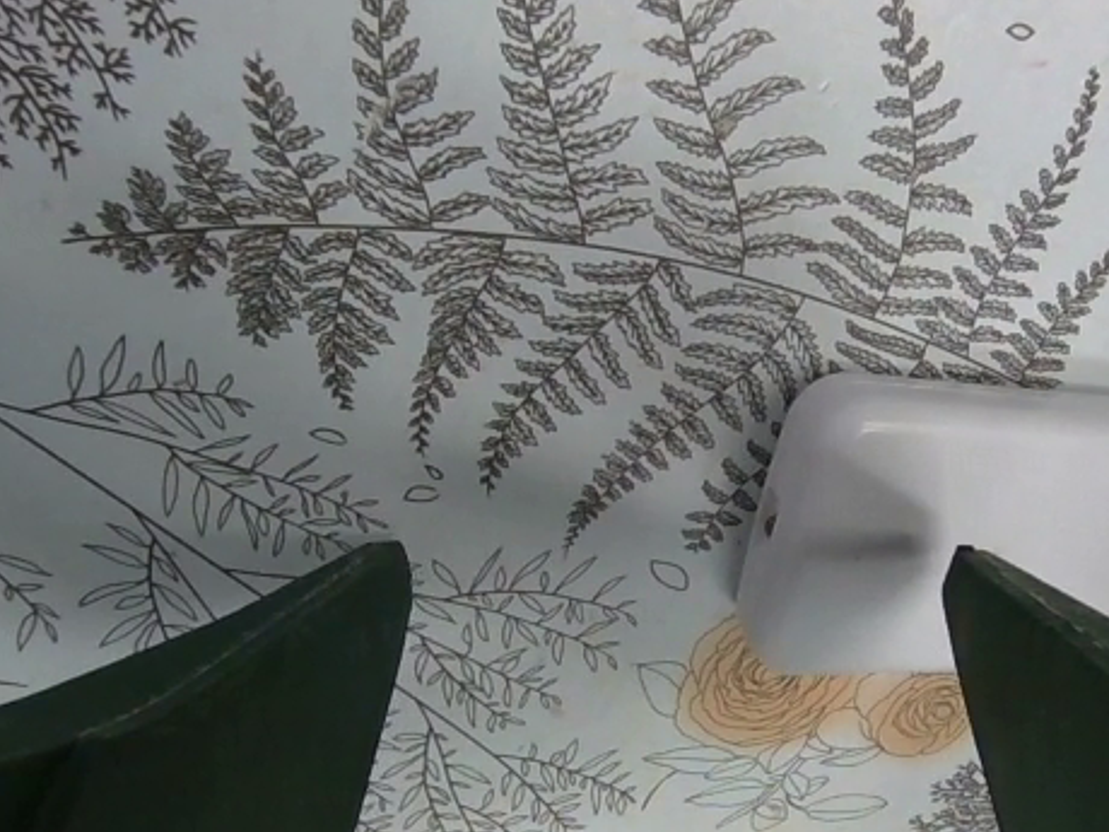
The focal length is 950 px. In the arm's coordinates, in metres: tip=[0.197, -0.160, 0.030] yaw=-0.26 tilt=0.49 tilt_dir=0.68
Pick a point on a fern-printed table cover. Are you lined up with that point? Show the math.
Fern-printed table cover: pixel (432, 208)
Spot straight below the gripper: (650, 520)
Offset right in the image ~ -0.029 m
Offset up in the image ~ 0.056 m
Image right, in the arm's axes = (cos(yaw), sin(yaw)) = (cos(-0.26), sin(-0.26)) = (0.966, -0.257)
Image up, in the arm's axes = (-sin(yaw), cos(yaw)) = (0.257, 0.966)
Move = offset right * image right + offset up * image up = -0.029 * (0.966, -0.257) + 0.056 * (0.257, 0.966) = (-0.014, 0.062) m
Target = tip + move = (0.197, -0.160) + (-0.014, 0.062) = (0.183, -0.098) m
Distance to move = sqrt((-0.014)**2 + 0.062**2) = 0.064 m
Lined up (within 0.02 m)? 0.064 >= 0.02, so no
